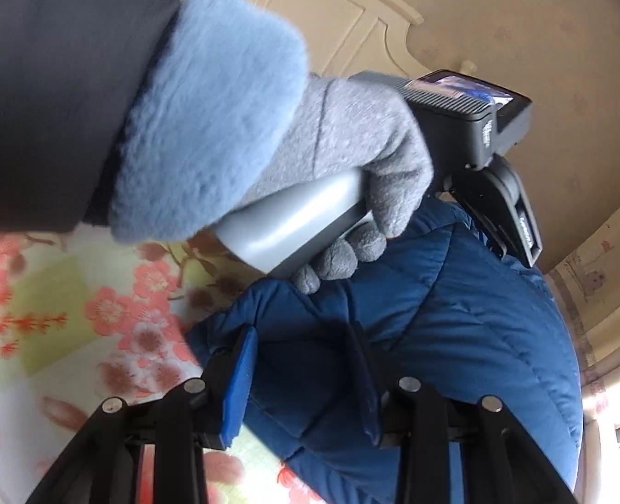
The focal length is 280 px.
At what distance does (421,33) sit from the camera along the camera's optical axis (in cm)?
80.7

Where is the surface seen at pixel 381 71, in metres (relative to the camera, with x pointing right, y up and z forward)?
(0.289, 0.718, 0.938)

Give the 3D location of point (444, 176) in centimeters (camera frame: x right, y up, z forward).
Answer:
(7.1, 4.0, 13.4)

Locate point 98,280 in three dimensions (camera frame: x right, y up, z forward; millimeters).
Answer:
(-116, -15, 124)

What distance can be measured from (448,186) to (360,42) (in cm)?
115.7

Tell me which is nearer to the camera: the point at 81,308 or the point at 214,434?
the point at 214,434

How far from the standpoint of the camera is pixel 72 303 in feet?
0.36

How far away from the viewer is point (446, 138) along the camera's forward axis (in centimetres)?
10.8

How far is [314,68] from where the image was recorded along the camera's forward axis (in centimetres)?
108.0

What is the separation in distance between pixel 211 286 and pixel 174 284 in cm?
2.2

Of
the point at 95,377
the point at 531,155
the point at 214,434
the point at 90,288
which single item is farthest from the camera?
the point at 531,155

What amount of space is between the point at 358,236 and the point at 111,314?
132 millimetres

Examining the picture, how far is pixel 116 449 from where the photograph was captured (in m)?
0.05

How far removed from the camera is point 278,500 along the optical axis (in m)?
0.09

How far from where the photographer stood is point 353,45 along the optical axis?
95.2 centimetres

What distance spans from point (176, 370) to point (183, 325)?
0.03 meters

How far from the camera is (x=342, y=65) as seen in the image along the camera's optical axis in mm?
1010

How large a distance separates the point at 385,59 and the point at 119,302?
3.893ft

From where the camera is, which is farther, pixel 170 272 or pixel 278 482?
pixel 170 272

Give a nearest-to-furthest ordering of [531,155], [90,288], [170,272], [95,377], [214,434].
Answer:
[214,434] → [95,377] → [90,288] → [170,272] → [531,155]

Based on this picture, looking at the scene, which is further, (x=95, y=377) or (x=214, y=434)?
(x=95, y=377)

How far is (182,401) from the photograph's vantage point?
0.07 meters

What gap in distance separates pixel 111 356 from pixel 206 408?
2.88 inches
